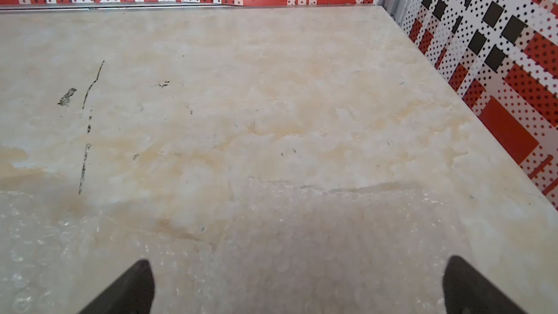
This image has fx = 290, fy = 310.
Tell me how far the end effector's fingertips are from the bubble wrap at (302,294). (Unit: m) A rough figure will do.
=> 0.09
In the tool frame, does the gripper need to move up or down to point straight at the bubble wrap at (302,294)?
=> down
